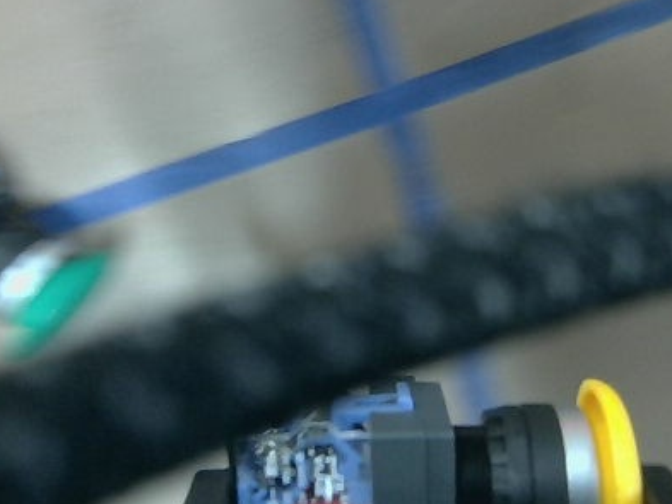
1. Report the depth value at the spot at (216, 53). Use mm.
The camera sees the spot at (216, 53) at a depth of 264mm.
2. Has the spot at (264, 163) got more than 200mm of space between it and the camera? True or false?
true
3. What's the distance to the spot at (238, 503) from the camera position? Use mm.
From the lens, the spot at (238, 503) is about 153mm away.
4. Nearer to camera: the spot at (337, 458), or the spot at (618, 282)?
Of the spot at (337, 458) and the spot at (618, 282), nearest the camera position is the spot at (337, 458).
